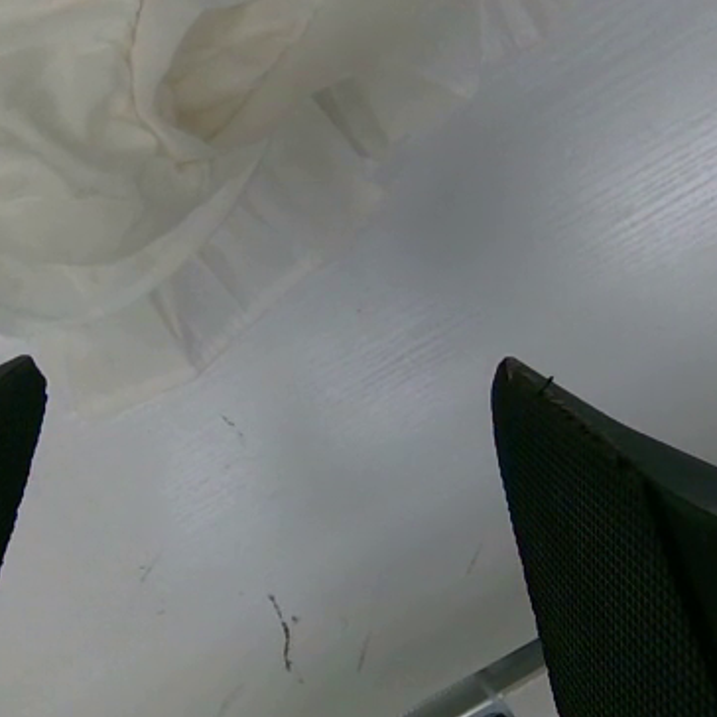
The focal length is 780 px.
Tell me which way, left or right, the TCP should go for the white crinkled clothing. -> left
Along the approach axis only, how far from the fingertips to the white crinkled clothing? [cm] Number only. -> 15.5
